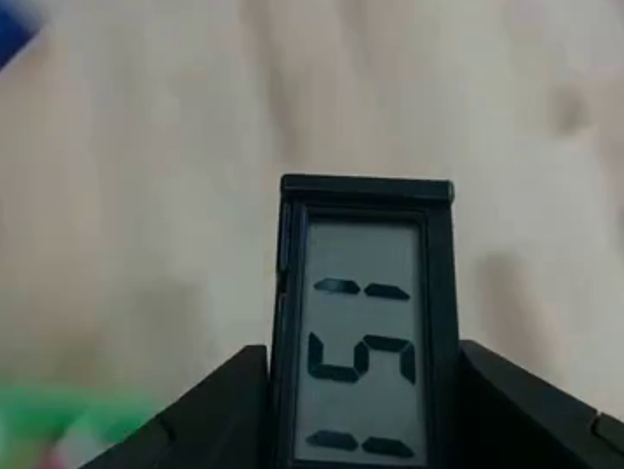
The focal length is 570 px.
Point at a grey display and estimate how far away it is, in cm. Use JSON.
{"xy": [359, 393], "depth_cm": 9.3}
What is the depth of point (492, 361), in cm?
9.6
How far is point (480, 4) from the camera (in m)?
0.265
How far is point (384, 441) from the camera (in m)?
0.090
